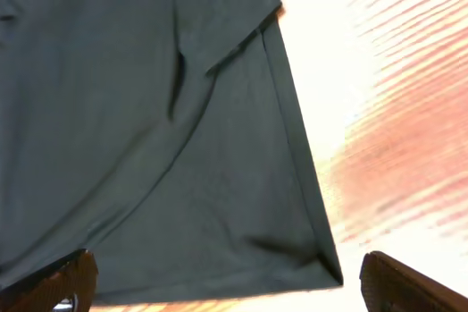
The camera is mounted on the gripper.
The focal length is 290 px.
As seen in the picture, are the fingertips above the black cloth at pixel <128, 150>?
No.
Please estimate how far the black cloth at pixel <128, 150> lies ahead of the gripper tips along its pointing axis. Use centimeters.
About 21.8 cm along the axis.
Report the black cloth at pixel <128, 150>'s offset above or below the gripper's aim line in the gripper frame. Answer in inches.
The up/down move of the end effector in its own frame that lines it up with the black cloth at pixel <128, 150> is 2.0 in down.
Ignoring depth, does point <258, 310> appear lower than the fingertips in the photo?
Yes.
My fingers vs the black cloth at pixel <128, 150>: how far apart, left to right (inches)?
Roughly 4.3 in left for the black cloth at pixel <128, 150>.
